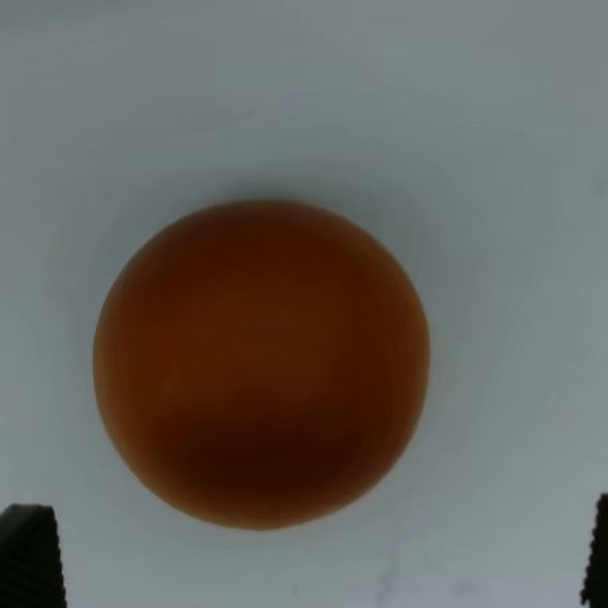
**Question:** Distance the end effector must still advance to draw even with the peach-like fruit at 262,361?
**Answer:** 1.8 cm.

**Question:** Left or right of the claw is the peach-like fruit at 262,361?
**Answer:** Left.

